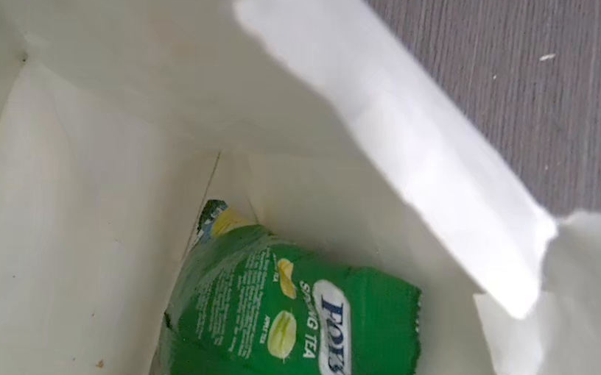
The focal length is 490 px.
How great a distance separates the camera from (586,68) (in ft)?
0.753

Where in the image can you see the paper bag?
(386, 128)

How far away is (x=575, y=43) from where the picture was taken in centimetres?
23.4

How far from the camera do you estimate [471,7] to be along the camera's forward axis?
260 mm

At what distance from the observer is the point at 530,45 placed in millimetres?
243

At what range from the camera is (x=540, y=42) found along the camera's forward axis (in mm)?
241

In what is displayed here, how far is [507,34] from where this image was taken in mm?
249

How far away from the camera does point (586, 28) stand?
23.4 centimetres
